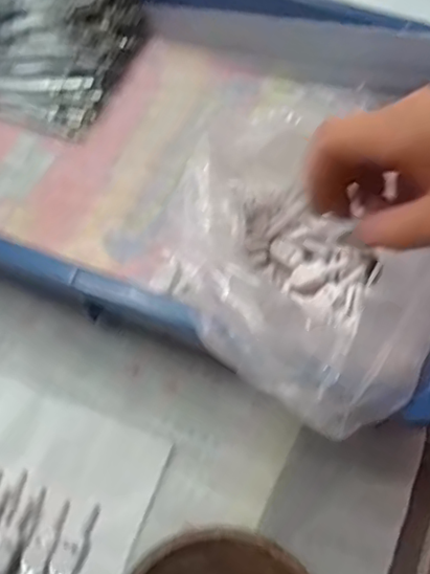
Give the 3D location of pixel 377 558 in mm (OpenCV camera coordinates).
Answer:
(91, 152, 371)

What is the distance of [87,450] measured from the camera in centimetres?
39.9

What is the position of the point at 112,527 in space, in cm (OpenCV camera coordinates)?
(-5.9, 13.9, 37.9)

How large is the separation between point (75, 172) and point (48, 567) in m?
0.277

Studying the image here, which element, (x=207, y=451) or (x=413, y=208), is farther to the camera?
(x=207, y=451)

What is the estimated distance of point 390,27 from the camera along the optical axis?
477 millimetres

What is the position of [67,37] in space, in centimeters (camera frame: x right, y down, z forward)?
(-11.8, -19.9, 51.6)

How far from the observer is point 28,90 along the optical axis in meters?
0.519

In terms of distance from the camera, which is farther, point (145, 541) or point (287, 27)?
point (287, 27)

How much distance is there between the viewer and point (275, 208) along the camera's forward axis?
0.459 m

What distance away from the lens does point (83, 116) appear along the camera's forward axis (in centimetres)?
51.9

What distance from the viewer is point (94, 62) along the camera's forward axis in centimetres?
51.6

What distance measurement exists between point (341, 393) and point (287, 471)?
8.7 centimetres

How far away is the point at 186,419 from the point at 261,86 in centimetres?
28.3

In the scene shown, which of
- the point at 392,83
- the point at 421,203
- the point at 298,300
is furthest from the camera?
the point at 392,83

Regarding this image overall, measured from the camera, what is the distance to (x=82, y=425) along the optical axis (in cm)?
40.6

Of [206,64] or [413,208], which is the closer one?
[413,208]

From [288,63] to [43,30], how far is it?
0.652 feet

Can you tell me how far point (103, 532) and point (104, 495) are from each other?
2.0 centimetres

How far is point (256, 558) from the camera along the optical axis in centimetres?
36.1

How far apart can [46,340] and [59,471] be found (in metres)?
0.090

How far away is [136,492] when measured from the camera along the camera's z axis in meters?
0.388

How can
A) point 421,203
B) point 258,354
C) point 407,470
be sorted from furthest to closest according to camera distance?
point 407,470, point 258,354, point 421,203
